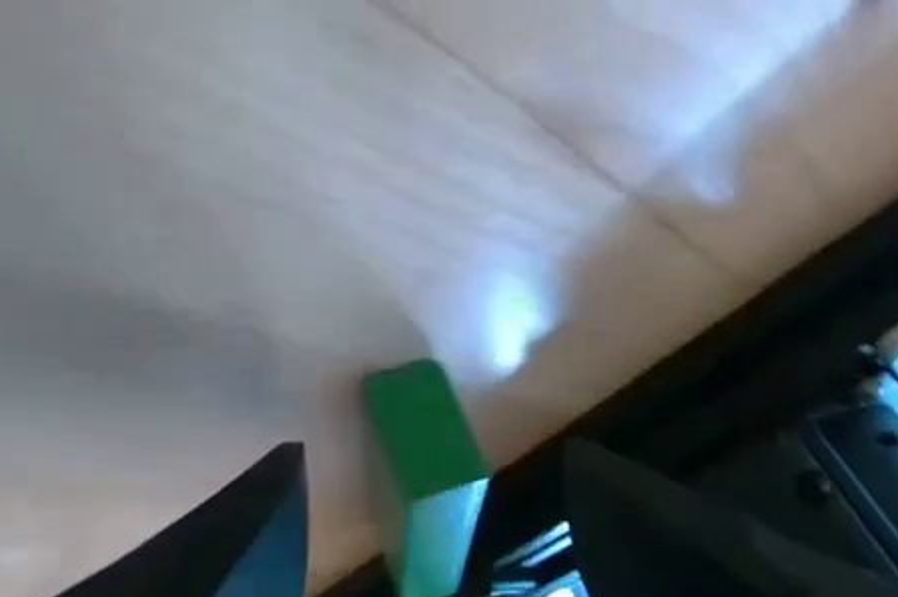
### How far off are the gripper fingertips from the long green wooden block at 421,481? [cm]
0.6

